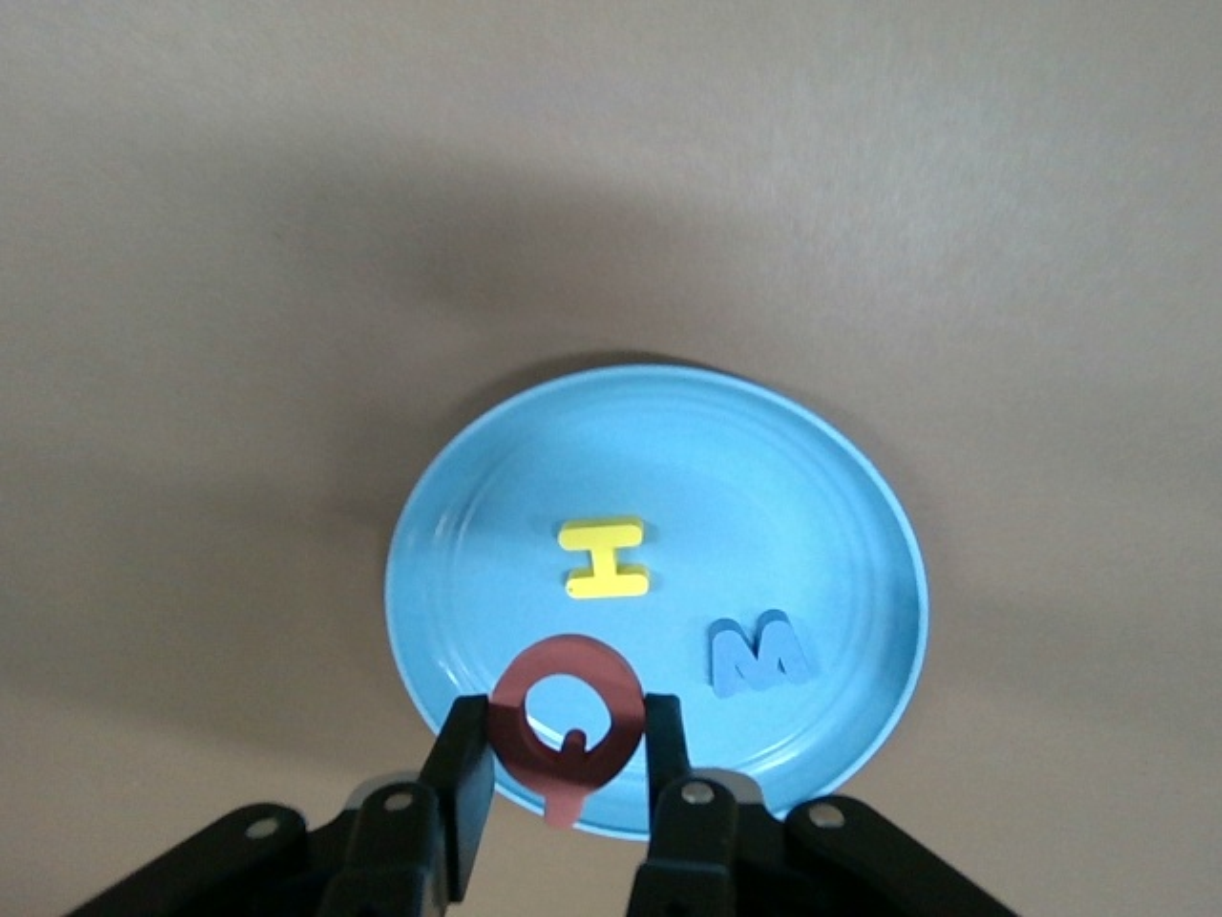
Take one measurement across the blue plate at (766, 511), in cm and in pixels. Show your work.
Actual size ≈ 19.1 cm
Opposite edges: (404, 510), (925, 636)
Size in the image = √((925 - 404)² + (636 - 510)²) = 536 px
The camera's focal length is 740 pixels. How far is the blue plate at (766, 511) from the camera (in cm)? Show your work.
Depth = focal length · actual size / size in the image = 740 · 19.1 / 536 = 26.4 cm
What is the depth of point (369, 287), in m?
0.263
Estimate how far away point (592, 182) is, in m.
0.245
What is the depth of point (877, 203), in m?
0.240
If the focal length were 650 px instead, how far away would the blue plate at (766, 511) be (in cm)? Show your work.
Depth = focal length · actual size / size in the image = 650 · 19.1 / 536 = 23.2 cm
